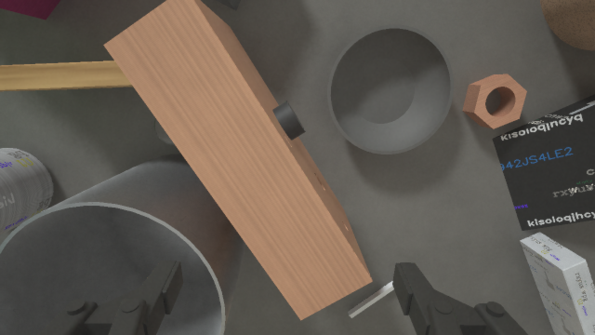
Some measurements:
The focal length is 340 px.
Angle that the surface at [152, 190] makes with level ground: 89 deg
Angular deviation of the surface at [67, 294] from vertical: 1 deg
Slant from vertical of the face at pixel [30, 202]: 0 deg
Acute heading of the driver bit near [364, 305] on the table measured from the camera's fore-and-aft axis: 55 deg
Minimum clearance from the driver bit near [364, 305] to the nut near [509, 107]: 0.160 m
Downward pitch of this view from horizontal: 76 deg
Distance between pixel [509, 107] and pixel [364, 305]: 0.222 m
